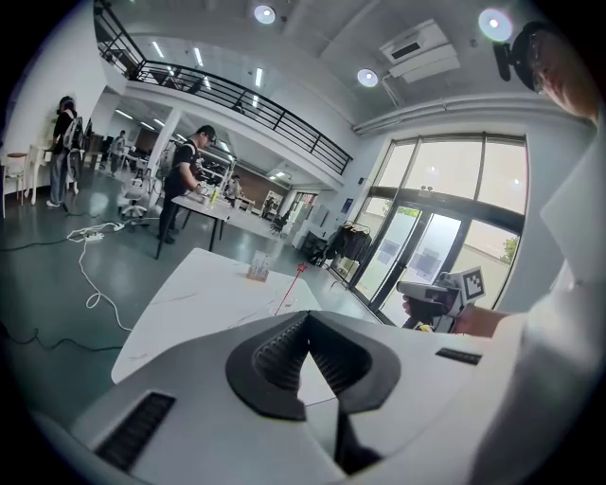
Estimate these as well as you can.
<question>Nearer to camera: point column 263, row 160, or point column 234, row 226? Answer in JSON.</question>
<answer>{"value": "point column 234, row 226"}</answer>
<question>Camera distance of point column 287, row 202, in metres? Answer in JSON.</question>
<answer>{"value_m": 6.57}</answer>
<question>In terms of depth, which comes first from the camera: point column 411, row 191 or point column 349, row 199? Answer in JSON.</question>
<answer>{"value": "point column 411, row 191"}</answer>
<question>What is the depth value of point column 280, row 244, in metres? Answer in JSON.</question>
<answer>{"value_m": 4.49}</answer>
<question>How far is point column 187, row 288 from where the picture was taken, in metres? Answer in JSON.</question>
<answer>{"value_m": 0.42}</answer>
